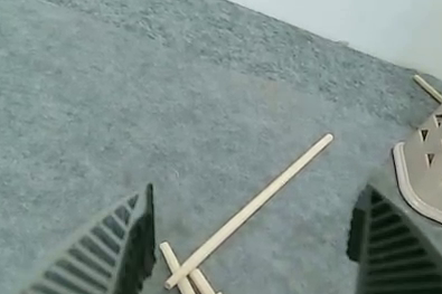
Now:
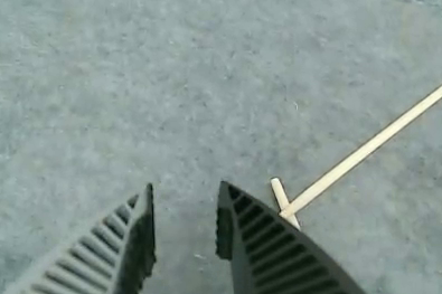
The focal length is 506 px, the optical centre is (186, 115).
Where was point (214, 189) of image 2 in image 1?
hidden
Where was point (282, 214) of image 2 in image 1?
[172, 278]
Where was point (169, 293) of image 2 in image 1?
out of view
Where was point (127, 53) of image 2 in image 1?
out of view
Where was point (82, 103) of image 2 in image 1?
out of view
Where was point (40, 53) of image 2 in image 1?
out of view
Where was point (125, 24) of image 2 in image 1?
out of view
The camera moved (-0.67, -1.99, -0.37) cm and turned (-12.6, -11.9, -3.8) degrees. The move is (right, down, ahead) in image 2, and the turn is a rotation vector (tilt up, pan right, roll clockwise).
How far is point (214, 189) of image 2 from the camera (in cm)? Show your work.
Same point in image 1: hidden, so can't triangulate
Estimated depth ≈ 21.3 cm
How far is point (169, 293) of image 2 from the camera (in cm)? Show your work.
Same point in image 1: out of view, so can't triangulate
Estimated depth ≈ 19.2 cm
